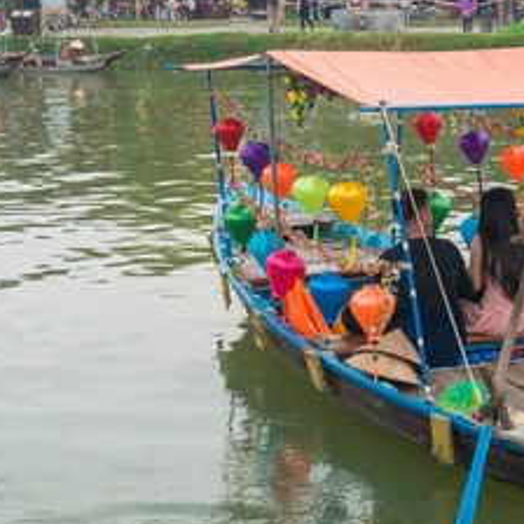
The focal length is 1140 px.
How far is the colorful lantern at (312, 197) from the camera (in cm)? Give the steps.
Edges: (310, 174), (310, 215)
Physical size ≈ 28.9 cm
Apparent size = 215 - 174 = 41 px
Distance = focal length × physical size / apparent size = 1140 × 28.9 / 41 = 803.6 cm
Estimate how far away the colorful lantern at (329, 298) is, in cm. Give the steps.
Edges: (329, 271), (329, 325)
Physical size ≈ 37.0 cm
Apparent size = 325 - 271 = 54 px
Distance = focal length × physical size / apparent size = 1140 × 37.0 / 54 = 781.1 cm
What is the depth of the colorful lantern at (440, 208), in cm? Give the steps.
Edges: (438, 191), (438, 231)
Physical size ≈ 33.2 cm
Apparent size = 231 - 191 = 40 px
Distance = focal length × physical size / apparent size = 1140 × 33.2 / 40 = 946.2 cm
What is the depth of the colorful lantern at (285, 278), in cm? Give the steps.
Edges: (281, 248), (281, 302)
Physical size ≈ 36.4 cm
Apparent size = 302 - 248 = 54 px
Distance = focal length × physical size / apparent size = 1140 × 36.4 / 54 = 768.4 cm
